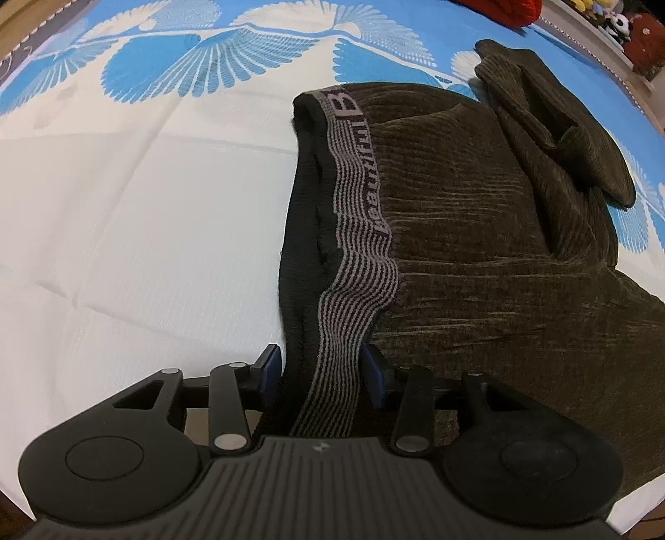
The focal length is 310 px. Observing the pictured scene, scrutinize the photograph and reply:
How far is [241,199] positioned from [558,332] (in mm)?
250

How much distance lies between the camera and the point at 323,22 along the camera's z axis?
0.303m

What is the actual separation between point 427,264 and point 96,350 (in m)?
0.215

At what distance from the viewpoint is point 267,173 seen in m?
0.209

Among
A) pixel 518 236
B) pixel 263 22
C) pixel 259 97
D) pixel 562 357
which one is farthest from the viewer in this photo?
pixel 263 22

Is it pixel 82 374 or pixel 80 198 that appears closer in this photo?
pixel 82 374

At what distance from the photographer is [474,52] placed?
343mm

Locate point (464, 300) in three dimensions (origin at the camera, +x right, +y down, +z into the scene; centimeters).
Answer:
(8.6, 1.4, 17.5)

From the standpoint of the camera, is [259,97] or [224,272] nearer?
[224,272]

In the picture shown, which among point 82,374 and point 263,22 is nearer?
point 82,374

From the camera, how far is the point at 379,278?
0.548 feet

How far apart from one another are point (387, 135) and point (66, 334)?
0.267 m

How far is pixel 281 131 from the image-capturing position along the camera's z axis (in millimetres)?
224

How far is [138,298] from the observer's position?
167 millimetres

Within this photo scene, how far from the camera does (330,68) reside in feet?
0.864

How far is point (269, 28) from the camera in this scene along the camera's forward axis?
284 millimetres

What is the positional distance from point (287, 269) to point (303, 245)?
0.68 inches

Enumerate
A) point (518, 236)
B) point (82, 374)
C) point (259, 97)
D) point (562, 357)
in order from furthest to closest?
1. point (259, 97)
2. point (518, 236)
3. point (562, 357)
4. point (82, 374)

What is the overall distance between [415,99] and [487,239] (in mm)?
137

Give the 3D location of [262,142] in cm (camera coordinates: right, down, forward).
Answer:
(-4.9, -10.5, 21.8)

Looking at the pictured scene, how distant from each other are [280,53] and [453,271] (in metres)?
0.283

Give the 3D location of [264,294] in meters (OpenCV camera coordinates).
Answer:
(-0.036, 0.010, 0.181)

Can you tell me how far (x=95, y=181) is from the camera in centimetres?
18.8
